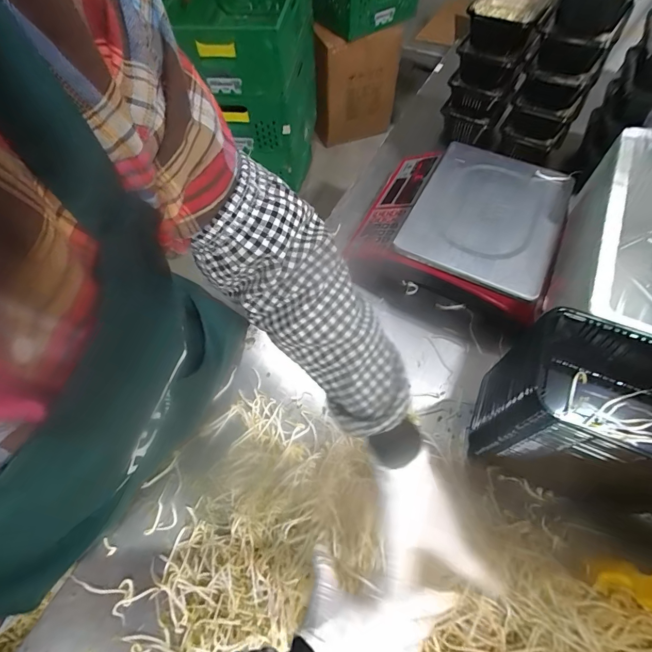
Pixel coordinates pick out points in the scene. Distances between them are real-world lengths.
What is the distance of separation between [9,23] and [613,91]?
100.5 centimetres

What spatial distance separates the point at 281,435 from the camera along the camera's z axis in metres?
0.556

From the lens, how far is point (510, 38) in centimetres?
65.9

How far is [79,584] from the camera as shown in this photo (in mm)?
467

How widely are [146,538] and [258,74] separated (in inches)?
52.76

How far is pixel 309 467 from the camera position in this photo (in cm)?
53.0

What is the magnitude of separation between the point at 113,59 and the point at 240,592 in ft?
1.714

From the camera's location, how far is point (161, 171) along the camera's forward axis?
0.214 metres

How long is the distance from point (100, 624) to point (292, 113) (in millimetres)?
1411

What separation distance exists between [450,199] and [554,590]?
545mm

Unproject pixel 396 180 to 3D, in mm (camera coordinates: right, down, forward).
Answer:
(140, -293, 763)

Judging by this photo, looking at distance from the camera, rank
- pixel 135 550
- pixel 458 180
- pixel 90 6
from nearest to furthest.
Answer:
pixel 90 6 → pixel 135 550 → pixel 458 180

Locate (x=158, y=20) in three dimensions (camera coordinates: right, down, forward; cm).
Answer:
(-9.1, -16.5, 19.7)

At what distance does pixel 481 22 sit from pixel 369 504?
0.805m

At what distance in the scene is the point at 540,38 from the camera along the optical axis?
25.34 inches

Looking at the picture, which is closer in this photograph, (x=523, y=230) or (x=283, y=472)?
(x=283, y=472)

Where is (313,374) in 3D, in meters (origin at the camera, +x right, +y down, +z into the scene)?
(-0.012, 0.045, 0.372)

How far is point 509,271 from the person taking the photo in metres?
0.567

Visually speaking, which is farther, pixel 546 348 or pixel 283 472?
pixel 283 472

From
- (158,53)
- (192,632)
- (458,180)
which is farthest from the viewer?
(458,180)

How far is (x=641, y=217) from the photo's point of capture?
0.589 metres

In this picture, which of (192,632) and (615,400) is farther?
(192,632)

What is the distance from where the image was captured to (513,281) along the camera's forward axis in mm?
557
